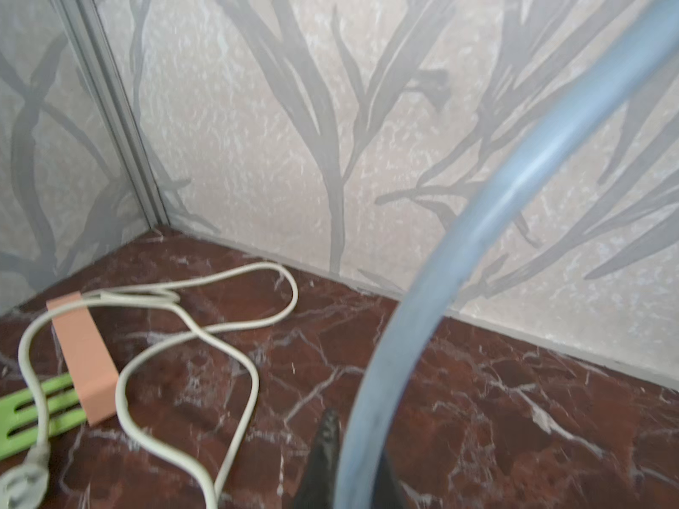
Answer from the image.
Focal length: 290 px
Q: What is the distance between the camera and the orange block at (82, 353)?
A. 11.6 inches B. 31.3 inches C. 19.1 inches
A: A.
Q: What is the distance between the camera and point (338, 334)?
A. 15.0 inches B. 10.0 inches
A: A.
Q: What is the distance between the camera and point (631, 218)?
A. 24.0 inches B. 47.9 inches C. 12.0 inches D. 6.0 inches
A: C.
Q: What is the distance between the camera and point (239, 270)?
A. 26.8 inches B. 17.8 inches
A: B.
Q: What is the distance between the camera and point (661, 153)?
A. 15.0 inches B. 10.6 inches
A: B.
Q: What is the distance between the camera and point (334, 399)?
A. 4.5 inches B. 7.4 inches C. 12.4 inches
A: C.
